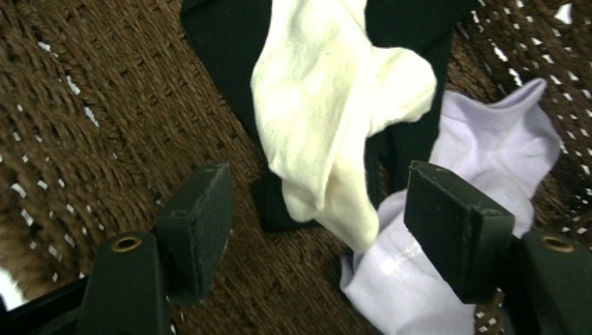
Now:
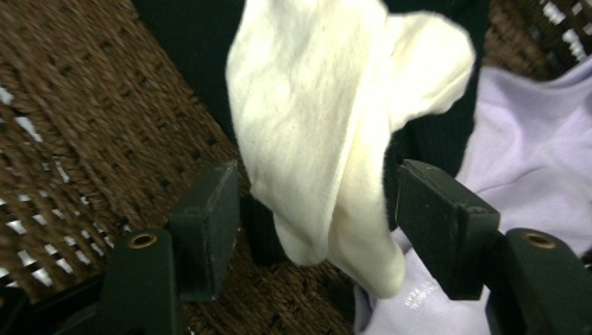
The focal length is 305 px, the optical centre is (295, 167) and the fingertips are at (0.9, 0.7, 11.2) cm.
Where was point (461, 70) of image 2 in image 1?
[427, 90]
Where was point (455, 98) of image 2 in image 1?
[423, 111]
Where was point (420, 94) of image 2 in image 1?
[397, 105]
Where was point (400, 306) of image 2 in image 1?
[377, 271]
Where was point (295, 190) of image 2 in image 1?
[303, 162]
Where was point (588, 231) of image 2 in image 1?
[524, 218]
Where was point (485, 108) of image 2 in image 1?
[448, 121]
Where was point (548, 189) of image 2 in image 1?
[493, 185]
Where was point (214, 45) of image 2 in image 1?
[242, 61]
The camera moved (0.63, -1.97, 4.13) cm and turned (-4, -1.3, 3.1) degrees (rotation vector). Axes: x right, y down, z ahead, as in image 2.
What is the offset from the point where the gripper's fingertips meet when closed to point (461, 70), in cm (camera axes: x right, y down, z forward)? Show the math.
Match in image 1: (427, 90)
Lens distortion: small
Without the rotation = (427, 90) rotated by (4, 1.3, -3.1) degrees = (433, 58)
Parallax in x = 433 − 461 = -28 px
Pixels from centre = 433 − 295 = 138 px
Depth = (focal length × move right − pixels from centre × move ahead) / parallax = (305 × 0.63 − 138 × 4.13) / (-28) = (192.15 − 569.94) / (-28) = -377.79 / (-28) = 13.5 cm
Right of the camera = (x − centre x) × depth / focal length = (461 − 295) × 13.5 / 305 = 7.3 cm
Down from the camera = (y − centre y) × depth / focal length = (70 − 167) × 13.5 / 305 = -4.3 cm
From the fingertips = (right, down, depth) − fingertips = (7.3, -4.3, 13.5) − (0.9, 0.7, 11.2) = (6.4, -5.0, 2.3) cm
If I closed now, would that point be between the fingertips? no
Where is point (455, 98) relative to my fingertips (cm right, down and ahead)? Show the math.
Match in image 1: (423, 111)
Lens distortion: small
Without the rotation = (423, 111) rotated by (4, 1.3, -3.1) degrees = (429, 81)
Parallax in x = 429 − 455 = -26 px
Pixels from centre = 429 − 295 = 134 px
Depth = (focal length × move right − pixels from centre × move ahead) / parallax = (305 × 0.63 − 134 × 4.13) / (-26) = (192.15 − 553.42) / (-26) = -361.27 / (-26) = 13.9 cm
Right of the camera = (x − centre x) × depth / focal length = (455 − 295) × 13.9 / 305 = 7.3 cm
Down from the camera = (y − centre y) × depth / focal length = (98 − 167) × 13.9 / 305 = -3.1 cm
From the fingertips = (right, down, depth) − fingertips = (7.3, -3.1, 13.9) − (0.9, 0.7, 11.2) = (6.4, -3.8, 2.7) cm
If I closed now, would that point be between the fingertips? no
